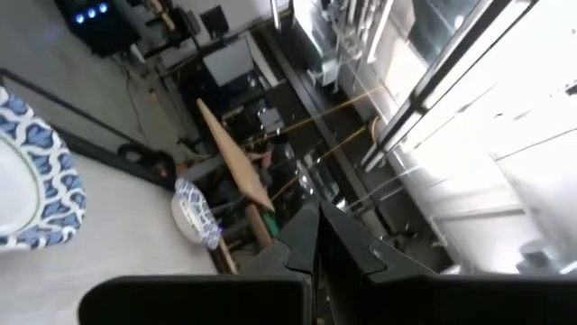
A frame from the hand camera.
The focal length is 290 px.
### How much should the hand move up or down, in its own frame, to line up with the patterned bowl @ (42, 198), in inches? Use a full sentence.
The TCP, moving up or down in the end effector's frame to center on the patterned bowl @ (42, 198), needs to go 3.5 inches down.

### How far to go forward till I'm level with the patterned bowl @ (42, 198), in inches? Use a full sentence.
To be level with the patterned bowl @ (42, 198), the gripper must still advance 7.5 inches.

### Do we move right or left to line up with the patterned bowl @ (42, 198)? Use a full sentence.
Measured against the claw, the patterned bowl @ (42, 198) lies left.

